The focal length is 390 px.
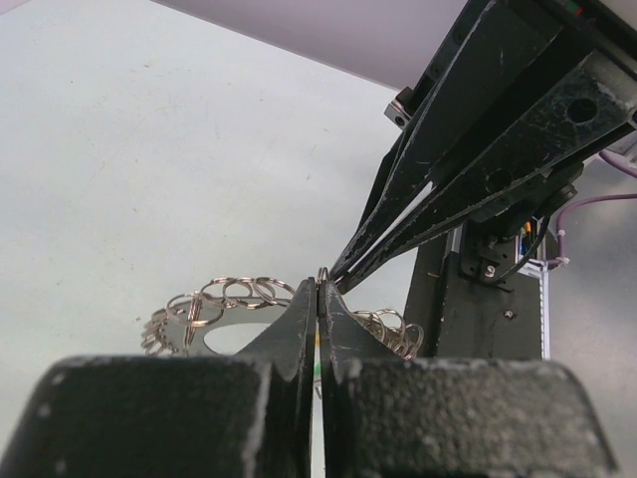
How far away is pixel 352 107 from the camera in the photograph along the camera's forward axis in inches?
24.34

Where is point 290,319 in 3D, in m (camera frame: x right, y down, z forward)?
(-0.008, 0.020, 0.103)

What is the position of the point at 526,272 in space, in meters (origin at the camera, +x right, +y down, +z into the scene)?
(0.260, 0.038, 0.492)

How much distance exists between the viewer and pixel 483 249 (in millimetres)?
486

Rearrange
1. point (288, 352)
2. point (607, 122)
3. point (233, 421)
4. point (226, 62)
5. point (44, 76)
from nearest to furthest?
point (233, 421) → point (288, 352) → point (607, 122) → point (44, 76) → point (226, 62)

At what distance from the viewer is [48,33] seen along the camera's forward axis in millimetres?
578

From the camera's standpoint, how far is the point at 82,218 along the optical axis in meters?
0.42

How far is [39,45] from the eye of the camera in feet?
1.84

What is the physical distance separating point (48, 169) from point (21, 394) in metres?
0.26

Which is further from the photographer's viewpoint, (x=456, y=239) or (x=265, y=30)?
(x=265, y=30)

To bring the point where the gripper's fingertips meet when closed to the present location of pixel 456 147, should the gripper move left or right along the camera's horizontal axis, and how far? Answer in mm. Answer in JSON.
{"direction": "right", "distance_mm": 51}

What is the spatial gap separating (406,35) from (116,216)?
53.8cm

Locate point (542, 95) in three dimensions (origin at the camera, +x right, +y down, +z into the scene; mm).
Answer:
(69, -46, 121)

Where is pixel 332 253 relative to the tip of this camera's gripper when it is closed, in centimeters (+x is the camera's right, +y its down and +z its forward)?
(1.5, -0.4, 30.7)

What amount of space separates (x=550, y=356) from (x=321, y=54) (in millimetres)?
605

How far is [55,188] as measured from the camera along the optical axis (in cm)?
43.5

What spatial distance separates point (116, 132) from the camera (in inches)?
19.56

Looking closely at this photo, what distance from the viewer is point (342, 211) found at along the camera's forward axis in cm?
49.5

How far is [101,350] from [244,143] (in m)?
0.31

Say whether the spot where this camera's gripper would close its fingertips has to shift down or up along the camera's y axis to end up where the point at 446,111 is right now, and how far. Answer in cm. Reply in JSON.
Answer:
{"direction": "up", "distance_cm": 6.4}

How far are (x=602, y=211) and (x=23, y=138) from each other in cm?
80.6

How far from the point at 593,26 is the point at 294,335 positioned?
12.3 cm

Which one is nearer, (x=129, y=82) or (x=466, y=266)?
(x=466, y=266)

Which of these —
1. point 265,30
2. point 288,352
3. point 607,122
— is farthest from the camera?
point 265,30

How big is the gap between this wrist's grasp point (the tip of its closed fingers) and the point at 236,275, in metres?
0.28

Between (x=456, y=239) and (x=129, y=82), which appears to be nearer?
(x=456, y=239)

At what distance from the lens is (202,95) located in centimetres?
56.8
